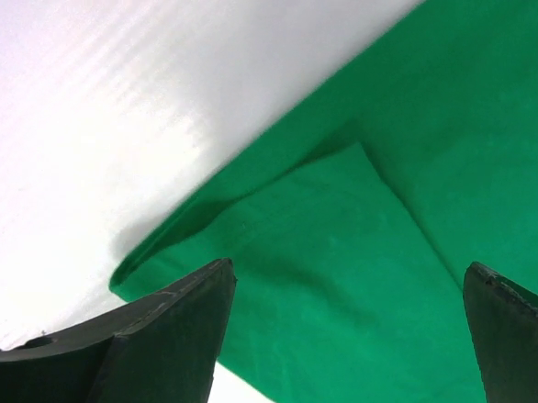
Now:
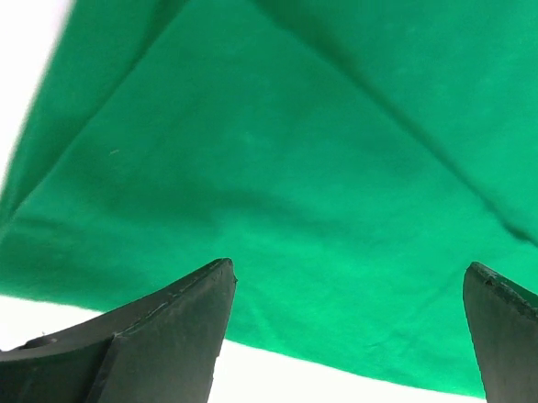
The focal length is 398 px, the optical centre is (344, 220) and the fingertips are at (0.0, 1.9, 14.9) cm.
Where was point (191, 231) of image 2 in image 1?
[268, 295]
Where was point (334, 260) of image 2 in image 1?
[360, 344]
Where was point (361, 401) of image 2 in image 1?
out of view
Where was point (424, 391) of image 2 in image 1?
out of view
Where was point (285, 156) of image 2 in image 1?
[352, 258]
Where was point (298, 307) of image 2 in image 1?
[318, 377]
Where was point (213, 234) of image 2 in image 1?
[282, 301]
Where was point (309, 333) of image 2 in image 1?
[318, 402]
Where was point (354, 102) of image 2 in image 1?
[413, 237]
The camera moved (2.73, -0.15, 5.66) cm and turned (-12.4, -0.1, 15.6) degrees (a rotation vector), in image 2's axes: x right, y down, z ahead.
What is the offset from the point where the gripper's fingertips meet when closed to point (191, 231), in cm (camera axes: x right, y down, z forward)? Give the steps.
In image 1: (268, 295)
Lens distortion: small
Corrected for the turn = (268, 295) rotated by (12.4, 0.1, -15.6) degrees = (281, 226)
Disparity in x = 281 − 191 = 90 px
Pixels from centre = 281 − 344 = -63 px
Depth = (focal length × move right − pixels from centre × move ahead) ÷ disparity = (398 × 2.73 − (-63) × 5.66) ÷ 90 = (1086.54 − (-356.58)) ÷ 90 = 1443.12 ÷ 90 = 16.0 cm
Right of the camera = (x − centre x) × depth ÷ focal length = (191 − 344) × 16.0 ÷ 398 = -6.2 cm
Down from the camera = (y − centre y) × depth ÷ focal length = (231 − 220) × 16.0 ÷ 398 = 0.4 cm
Offset = (right, down, depth) − fingertips = (-6.2, 0.4, 16.0) − (0.0, 1.9, 14.9) = (-6.2, -1.5, 1.1) cm
Is that point where the fingertips would close? no
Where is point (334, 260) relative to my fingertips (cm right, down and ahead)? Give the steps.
In image 1: (360, 344)
Lens distortion: small
Corrected for the turn = (360, 344) rotated by (12.4, 0.1, -15.6) degrees = (380, 247)
Disparity in x = 380 − 334 = 46 px
Pixels from centre = 380 − 344 = 36 px
Depth = (focal length × move right − pixels from centre × move ahead) ÷ disparity = (398 × 2.73 − 36 × 5.66) ÷ 46 = (1086.54 − 203.76) ÷ 46 = 882.78 ÷ 46 = 19.2 cm
Right of the camera = (x − centre x) × depth ÷ focal length = (334 − 344) × 19.2 ÷ 398 = -0.5 cm
Down from the camera = (y − centre y) × depth ÷ focal length = (260 − 220) × 19.2 ÷ 398 = 1.9 cm
Offset = (right, down, depth) − fingertips = (-0.5, 1.9, 19.2) − (0.0, 1.9, 14.9) = (-0.5, 0.0, 4.3) cm
Is that point where the fingertips would close? no
